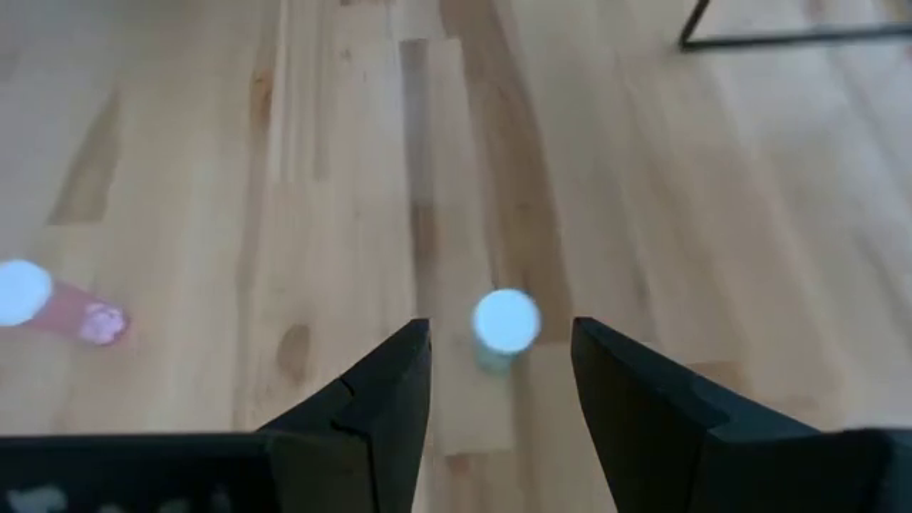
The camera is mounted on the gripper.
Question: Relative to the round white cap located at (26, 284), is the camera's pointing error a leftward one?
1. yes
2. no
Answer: 2

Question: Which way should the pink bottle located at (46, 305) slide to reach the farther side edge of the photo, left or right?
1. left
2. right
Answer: 2

